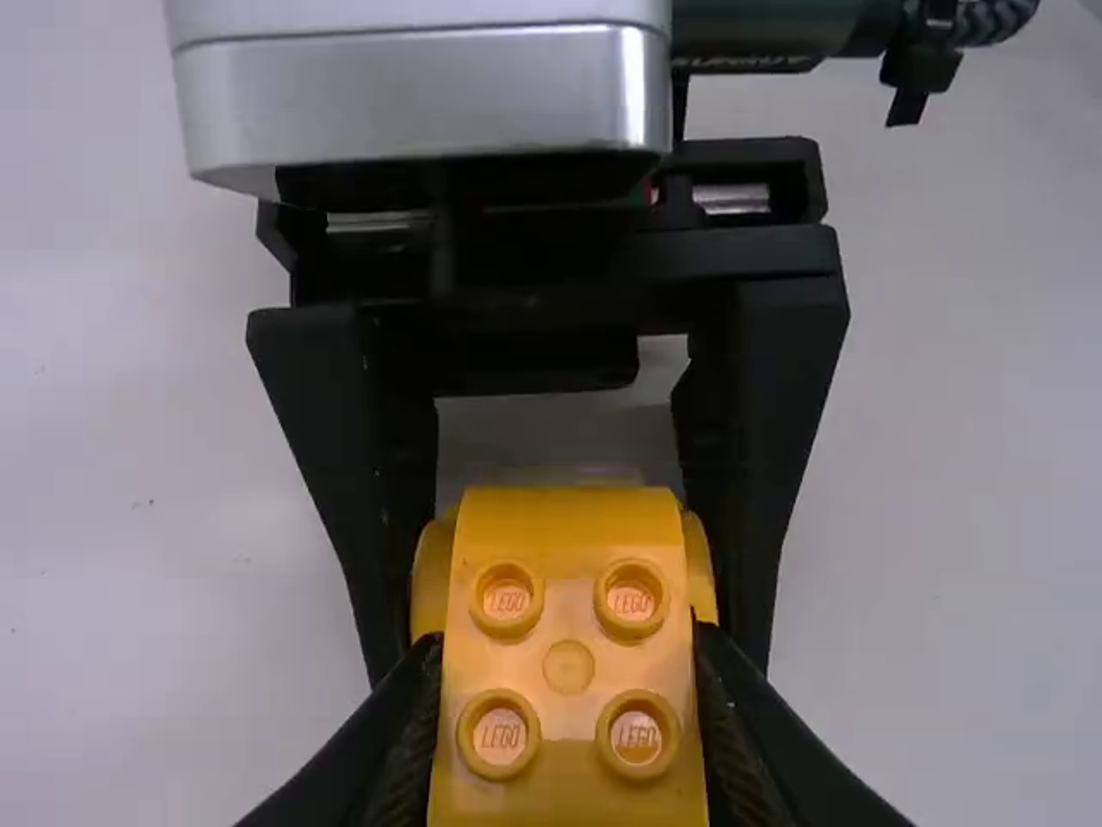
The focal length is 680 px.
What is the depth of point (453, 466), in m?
0.173
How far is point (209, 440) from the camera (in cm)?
17.9
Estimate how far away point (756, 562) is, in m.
0.114
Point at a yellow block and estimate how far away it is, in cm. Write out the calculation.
Location: (569, 702)
Opposite edges: (445, 657), (691, 657)
Apparent size = 691 − 445 = 246 px
Physical size ≈ 3.0 cm
Depth = focal length × physical size ÷ apparent size = 680 × 3.0 ÷ 246 = 8.3 cm
